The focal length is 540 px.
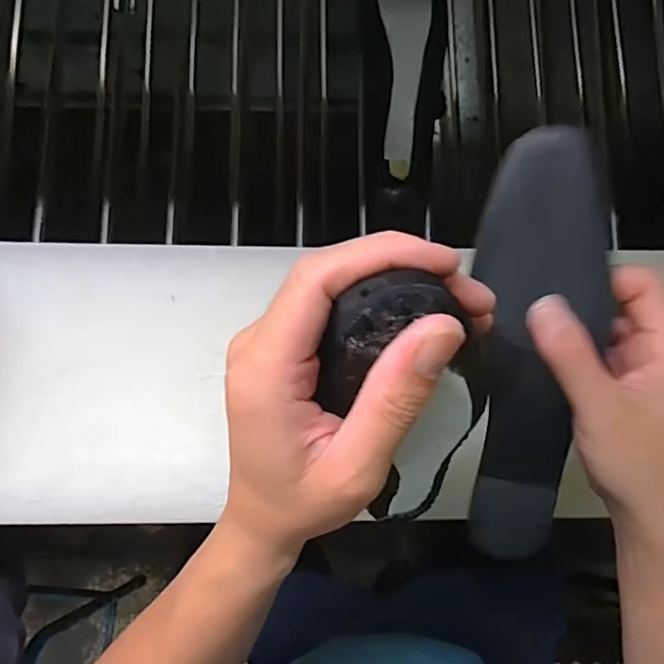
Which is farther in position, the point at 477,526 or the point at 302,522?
the point at 477,526

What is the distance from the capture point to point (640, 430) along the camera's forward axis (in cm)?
28.2

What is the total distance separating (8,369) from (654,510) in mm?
491

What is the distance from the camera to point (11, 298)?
0.49m

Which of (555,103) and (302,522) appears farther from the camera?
(555,103)

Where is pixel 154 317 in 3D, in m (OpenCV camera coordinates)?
(-0.155, -0.004, 0.493)

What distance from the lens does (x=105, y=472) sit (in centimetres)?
43.4

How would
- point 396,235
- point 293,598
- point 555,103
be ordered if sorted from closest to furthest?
point 396,235
point 293,598
point 555,103

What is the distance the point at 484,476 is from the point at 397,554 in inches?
9.39

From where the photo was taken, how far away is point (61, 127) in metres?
0.60

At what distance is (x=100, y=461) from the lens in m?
0.44

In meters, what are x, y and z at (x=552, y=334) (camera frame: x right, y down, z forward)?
(0.121, 0.006, 0.298)

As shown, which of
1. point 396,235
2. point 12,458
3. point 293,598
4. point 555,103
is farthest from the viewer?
point 555,103

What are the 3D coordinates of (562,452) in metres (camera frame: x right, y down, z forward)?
(0.145, 0.079, 0.325)

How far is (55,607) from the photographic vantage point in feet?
3.57

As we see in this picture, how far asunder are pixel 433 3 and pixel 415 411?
0.50m

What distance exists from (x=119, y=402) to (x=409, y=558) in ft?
1.07

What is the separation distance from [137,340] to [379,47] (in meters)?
0.36

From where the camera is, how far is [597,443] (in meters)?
0.29

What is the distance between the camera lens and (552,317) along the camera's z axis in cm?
29.9

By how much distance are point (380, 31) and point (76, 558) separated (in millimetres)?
1025

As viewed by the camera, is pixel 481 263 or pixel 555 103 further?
pixel 555 103

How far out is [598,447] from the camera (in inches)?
11.36
